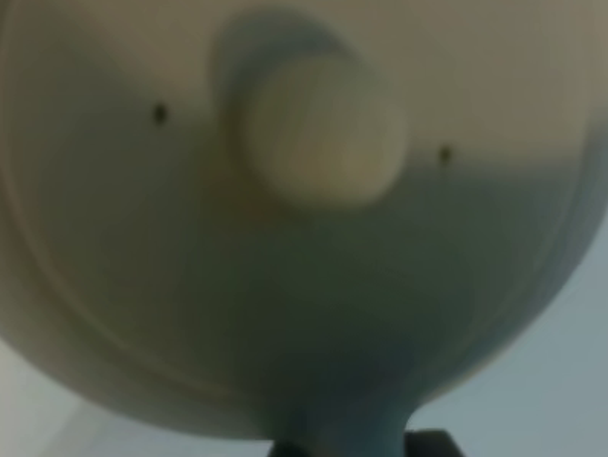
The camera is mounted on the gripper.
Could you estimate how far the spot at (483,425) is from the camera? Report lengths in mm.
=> It's 438mm away.
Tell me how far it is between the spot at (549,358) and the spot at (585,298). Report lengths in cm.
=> I'd say 3.4cm.
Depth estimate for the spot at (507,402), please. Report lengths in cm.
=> Approximately 43.1cm.
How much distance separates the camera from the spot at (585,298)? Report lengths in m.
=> The camera is 0.402m from the spot at (585,298).
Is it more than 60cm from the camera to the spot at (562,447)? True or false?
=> false
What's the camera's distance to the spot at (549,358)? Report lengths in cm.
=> Estimated at 41.9cm.
